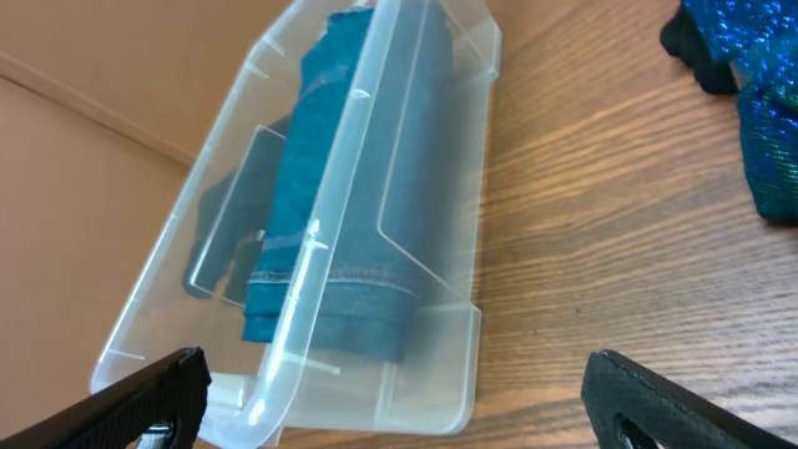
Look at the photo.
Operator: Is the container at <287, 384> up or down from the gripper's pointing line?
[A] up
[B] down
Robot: B
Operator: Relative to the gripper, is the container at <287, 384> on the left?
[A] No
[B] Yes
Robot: B
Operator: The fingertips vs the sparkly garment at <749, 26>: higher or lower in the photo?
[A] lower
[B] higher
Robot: A
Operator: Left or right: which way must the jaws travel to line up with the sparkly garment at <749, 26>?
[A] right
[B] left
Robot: A
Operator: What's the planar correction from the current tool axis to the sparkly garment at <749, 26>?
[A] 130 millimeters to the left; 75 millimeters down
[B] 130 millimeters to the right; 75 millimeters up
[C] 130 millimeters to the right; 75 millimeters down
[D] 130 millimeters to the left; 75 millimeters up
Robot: B
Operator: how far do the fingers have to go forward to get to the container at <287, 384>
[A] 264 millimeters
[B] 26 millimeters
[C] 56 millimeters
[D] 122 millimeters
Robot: B
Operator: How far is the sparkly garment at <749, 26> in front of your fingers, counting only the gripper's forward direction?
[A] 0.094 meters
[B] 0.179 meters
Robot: A
